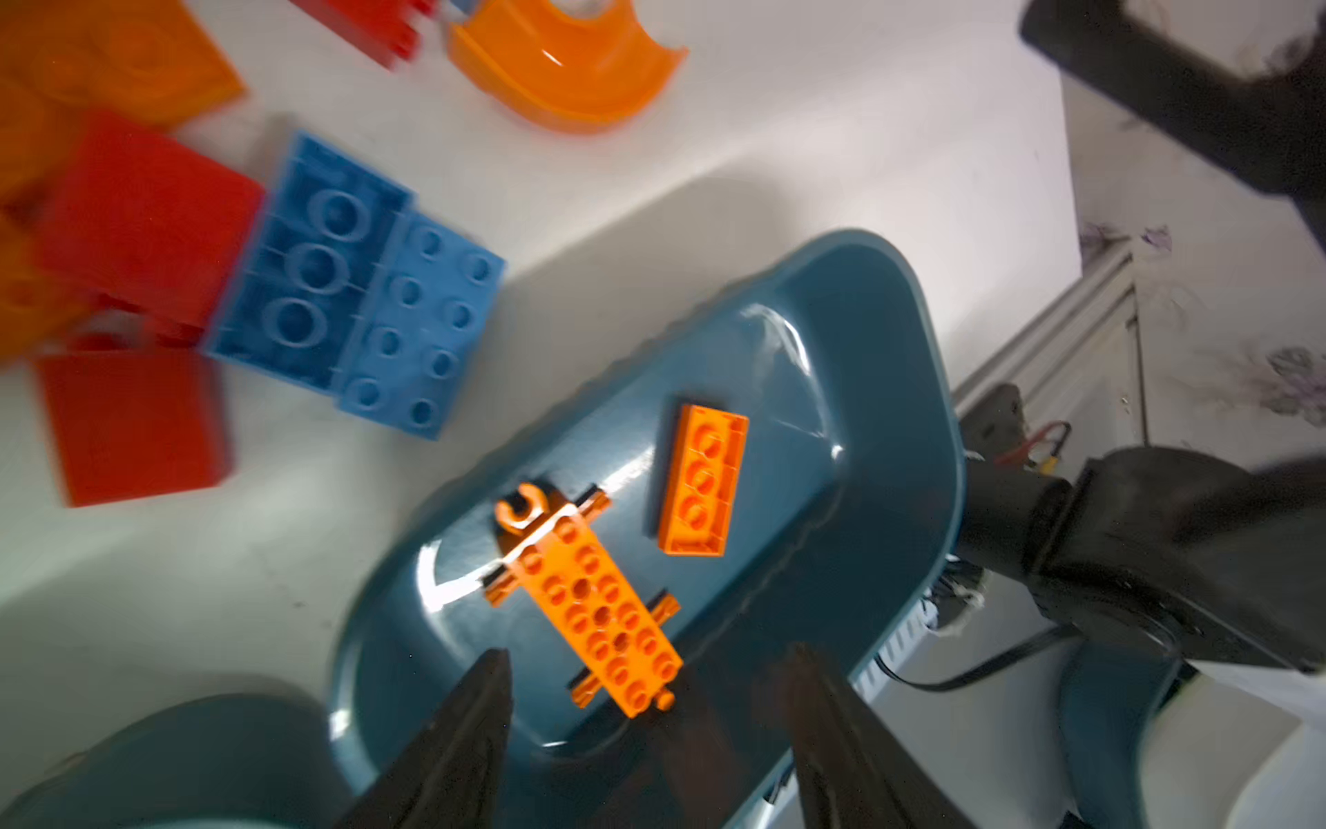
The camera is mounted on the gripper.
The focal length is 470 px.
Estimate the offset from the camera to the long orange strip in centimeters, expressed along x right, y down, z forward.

(-2.5, 8.2, 19.6)

